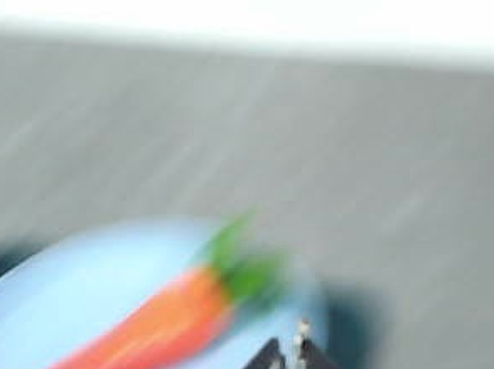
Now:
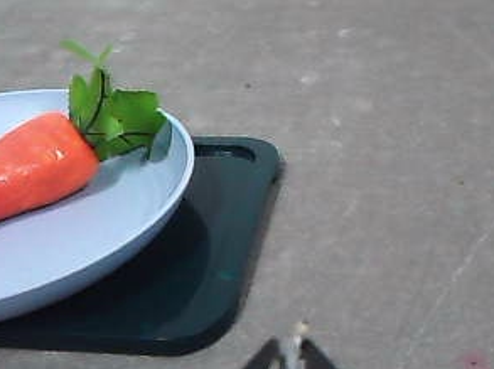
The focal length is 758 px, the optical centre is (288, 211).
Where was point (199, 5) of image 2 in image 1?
[295, 106]
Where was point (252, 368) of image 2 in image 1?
on the gripper
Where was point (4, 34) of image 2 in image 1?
[115, 129]
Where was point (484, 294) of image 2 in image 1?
out of view
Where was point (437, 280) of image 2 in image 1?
out of view
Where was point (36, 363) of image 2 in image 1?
out of view
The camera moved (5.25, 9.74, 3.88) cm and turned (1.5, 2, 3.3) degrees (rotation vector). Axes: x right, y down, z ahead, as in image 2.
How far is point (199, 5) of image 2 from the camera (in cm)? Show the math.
Match in image 1: (295, 106)
Lens distortion: small
Without the rotation = (295, 106) rotated by (-1.5, -2, -3.3) degrees = (263, 127)
Disparity in y = 127 - 5 = 122 px
Pixels from centre = 127 - 211 = -84 px
Depth = (focal length * move down - pixels from centre * move ahead) / disparity = (758 * 9.74 - (-84) * 3.88) / 122 = (7382.92 - (-325.92)) / 122 = 7708.84 / 122 = 63.2 cm
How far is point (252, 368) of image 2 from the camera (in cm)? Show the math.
Match in image 1: it moves with the camera, so can't triangulate
Estimated depth ~ 11.5 cm
